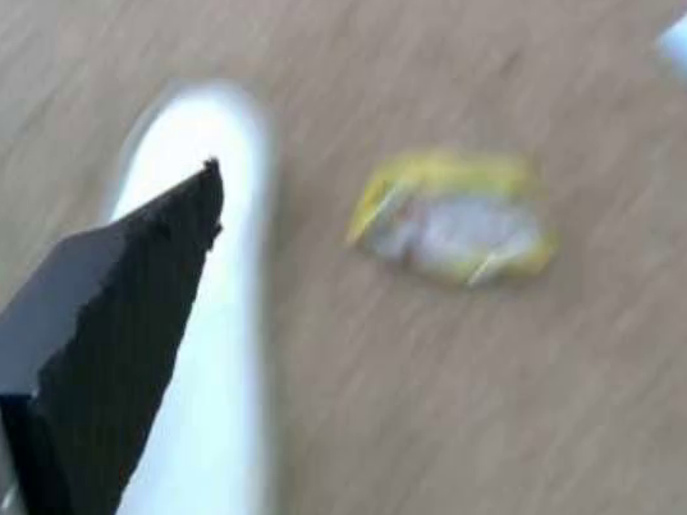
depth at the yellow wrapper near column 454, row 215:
36 cm.
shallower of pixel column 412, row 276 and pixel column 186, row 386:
Pixel column 186, row 386.
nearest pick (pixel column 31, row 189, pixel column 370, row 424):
Pixel column 370, row 424.
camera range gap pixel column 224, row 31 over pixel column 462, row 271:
13 cm.
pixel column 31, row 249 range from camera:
37 cm.
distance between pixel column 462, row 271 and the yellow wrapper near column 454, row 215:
3 cm.
